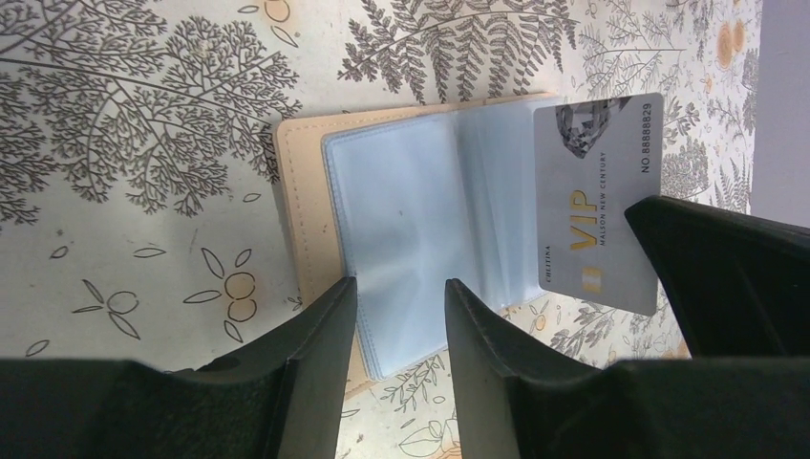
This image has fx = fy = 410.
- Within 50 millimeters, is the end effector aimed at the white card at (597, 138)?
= Nope.
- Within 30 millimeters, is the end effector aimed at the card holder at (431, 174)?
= Yep.
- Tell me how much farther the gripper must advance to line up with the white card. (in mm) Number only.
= 48
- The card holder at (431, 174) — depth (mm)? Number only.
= 168
